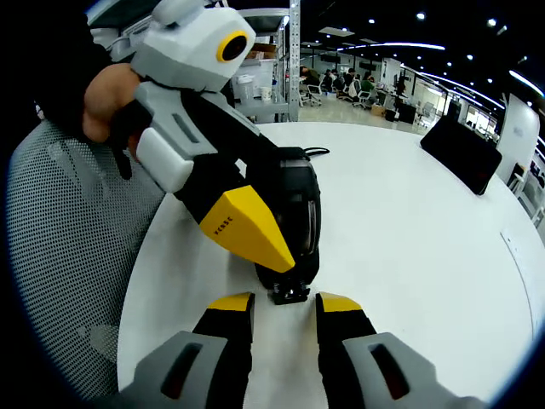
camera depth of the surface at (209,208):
8.0 cm
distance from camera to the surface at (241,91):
86.0 cm
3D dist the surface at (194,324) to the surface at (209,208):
9.7 cm
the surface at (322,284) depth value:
13.2 cm
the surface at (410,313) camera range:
10.2 cm
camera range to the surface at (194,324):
10.6 cm
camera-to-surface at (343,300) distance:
9.1 cm
